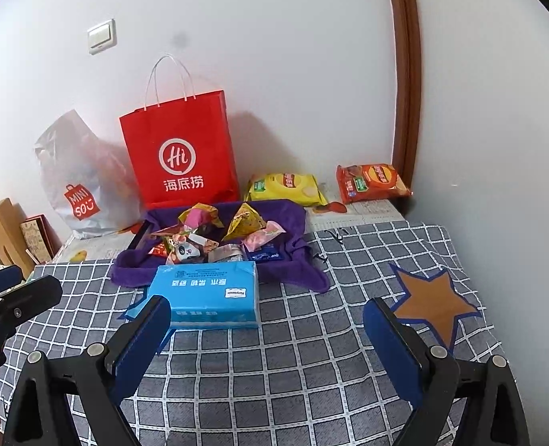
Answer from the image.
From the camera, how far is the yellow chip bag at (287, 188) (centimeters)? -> around 57.3 centimetres
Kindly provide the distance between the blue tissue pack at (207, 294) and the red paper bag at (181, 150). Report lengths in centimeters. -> around 32.1 centimetres
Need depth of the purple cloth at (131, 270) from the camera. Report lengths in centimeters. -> around 36.8 centimetres
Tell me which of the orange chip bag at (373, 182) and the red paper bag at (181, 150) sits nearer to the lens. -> the red paper bag
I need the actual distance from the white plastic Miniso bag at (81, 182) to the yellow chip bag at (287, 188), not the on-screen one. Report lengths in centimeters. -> around 48.9 centimetres
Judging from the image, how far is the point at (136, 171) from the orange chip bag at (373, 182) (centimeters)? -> around 57.1 centimetres
